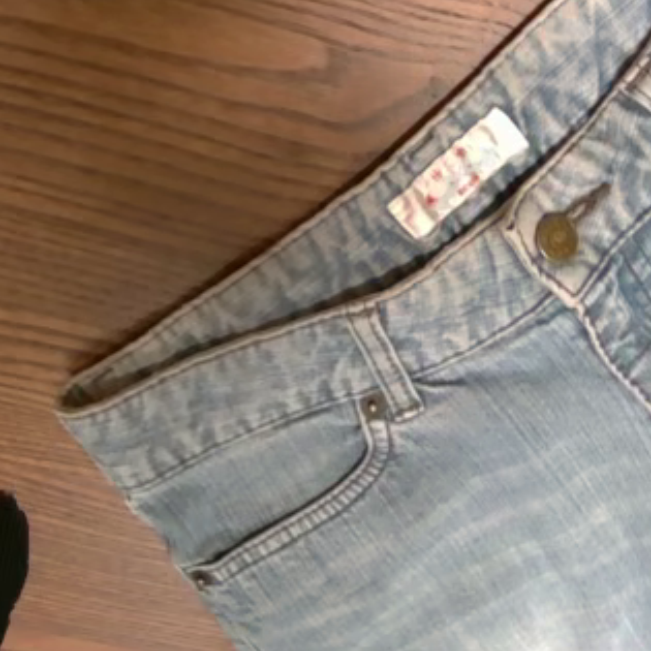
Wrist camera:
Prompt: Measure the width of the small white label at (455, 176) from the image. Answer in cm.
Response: 2 centimeters

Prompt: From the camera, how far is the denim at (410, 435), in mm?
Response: 278 millimeters

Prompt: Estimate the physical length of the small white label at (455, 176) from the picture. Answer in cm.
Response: 5 centimeters

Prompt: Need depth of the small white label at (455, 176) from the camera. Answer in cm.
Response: 24 centimeters

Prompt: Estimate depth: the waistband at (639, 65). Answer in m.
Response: 0.23 meters

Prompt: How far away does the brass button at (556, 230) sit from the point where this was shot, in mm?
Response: 249 millimeters

